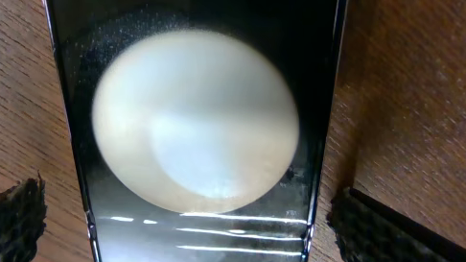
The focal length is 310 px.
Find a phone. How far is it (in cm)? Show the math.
Pixel: (195, 63)
Edges: (64, 101), (331, 99)
Span in the image = √((331 - 64)² + (101 - 99)²) = 267 px
Physical span ≈ 7.6 cm
Distance from the camera = focal length · physical span / span in the image = 310 · 7.6 / 267 = 8.8 cm
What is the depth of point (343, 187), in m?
0.102
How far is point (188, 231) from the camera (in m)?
0.104
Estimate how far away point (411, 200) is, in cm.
10.1
